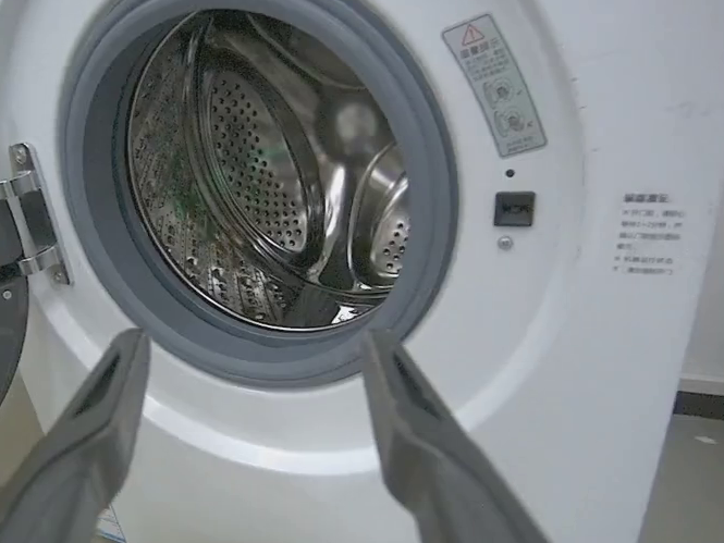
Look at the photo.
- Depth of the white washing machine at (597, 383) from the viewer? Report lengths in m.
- Somewhere near 0.369 metres.
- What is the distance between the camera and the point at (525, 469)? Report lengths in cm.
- The depth is 41.0 centimetres.
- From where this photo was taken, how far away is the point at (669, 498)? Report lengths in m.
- I'd say 0.759 metres.
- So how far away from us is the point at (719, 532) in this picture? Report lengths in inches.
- 27.9 inches or so.
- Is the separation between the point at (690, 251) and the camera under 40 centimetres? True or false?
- True
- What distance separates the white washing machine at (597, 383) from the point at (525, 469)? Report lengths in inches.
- Close to 3.5 inches.
